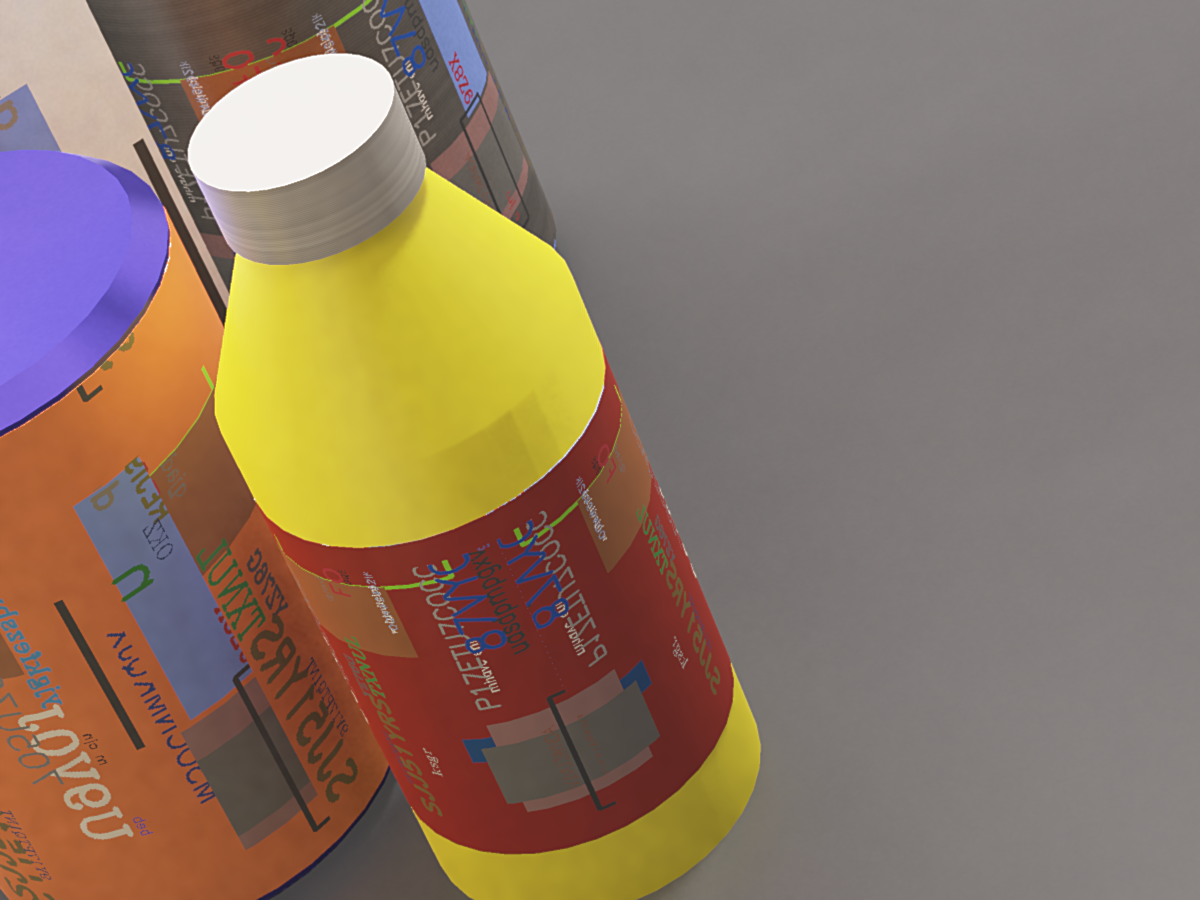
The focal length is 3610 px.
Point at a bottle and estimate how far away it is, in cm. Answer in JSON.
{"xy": [465, 502], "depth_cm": 50.2}
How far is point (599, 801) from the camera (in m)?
0.540
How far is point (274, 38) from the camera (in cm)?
61.4
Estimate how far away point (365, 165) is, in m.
0.484
